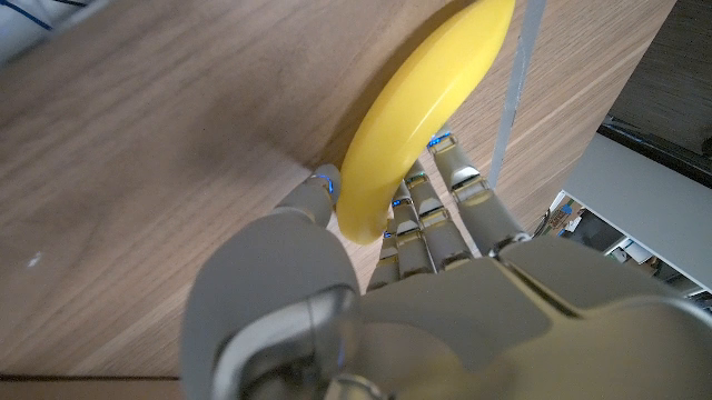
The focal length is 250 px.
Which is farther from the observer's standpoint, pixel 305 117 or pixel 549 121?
pixel 549 121

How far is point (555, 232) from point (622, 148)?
554mm

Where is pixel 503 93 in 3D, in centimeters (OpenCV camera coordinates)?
(11.9, -8.8, 20.0)

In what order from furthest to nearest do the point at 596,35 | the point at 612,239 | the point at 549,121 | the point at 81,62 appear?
the point at 612,239, the point at 549,121, the point at 596,35, the point at 81,62

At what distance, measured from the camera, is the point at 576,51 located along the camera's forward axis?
214 millimetres

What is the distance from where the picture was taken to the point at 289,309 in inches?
2.20

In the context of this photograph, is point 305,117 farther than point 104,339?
No

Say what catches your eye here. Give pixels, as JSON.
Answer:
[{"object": "smooth yellow plastic toy banana", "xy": [417, 106]}]

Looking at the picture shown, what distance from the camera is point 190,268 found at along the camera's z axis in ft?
0.496

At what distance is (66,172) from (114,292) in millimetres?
73

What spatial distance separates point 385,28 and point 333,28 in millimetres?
28

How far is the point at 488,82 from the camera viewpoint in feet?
0.598

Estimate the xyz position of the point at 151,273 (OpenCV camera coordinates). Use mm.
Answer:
(-117, 32, 140)

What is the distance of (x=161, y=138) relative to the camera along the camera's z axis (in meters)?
0.102

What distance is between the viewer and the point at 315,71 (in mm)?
116

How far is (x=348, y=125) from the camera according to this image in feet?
0.471

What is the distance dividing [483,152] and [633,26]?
177 mm

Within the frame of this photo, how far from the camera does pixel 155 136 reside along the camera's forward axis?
0.100m
